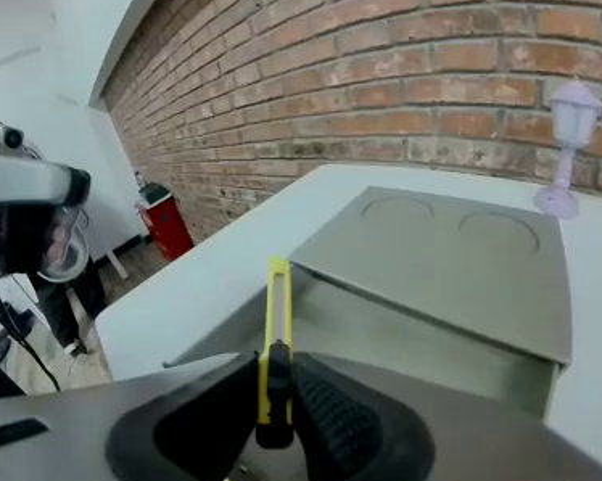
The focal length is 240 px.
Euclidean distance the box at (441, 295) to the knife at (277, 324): 12.4 cm.
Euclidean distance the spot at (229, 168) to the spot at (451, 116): 75.3 cm.
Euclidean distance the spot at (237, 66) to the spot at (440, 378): 78.6 cm.
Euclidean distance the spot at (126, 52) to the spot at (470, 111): 150.0 cm.
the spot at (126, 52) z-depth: 86.6 cm.
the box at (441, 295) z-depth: 16.6 cm.
